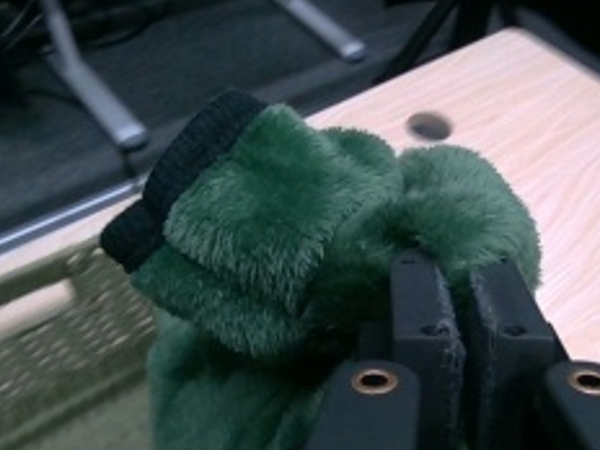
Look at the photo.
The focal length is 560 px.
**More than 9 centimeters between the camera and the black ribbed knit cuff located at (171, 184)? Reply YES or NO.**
YES

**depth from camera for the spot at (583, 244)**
49.3 centimeters.

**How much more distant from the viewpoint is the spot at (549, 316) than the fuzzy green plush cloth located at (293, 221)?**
The spot at (549, 316) is 31.6 centimeters farther back.

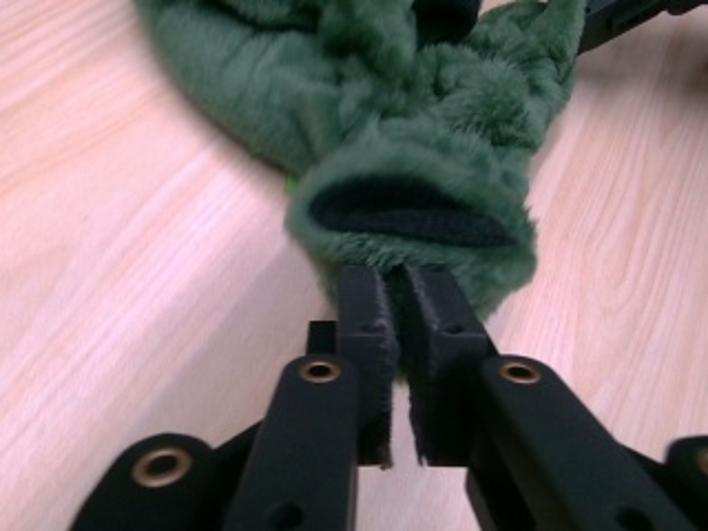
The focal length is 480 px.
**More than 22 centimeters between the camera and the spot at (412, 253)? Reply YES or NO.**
NO

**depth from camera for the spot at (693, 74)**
27.6 centimeters.

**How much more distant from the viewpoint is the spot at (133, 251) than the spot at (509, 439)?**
The spot at (133, 251) is 8.9 centimeters farther back.

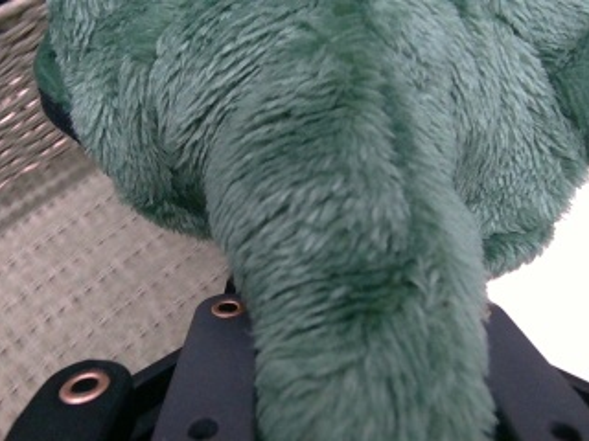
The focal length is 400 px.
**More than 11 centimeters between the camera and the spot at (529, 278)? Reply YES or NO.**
YES

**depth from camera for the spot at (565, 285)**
27.7 centimeters.

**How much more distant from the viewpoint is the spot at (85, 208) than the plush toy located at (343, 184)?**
The spot at (85, 208) is 23.3 centimeters farther back.

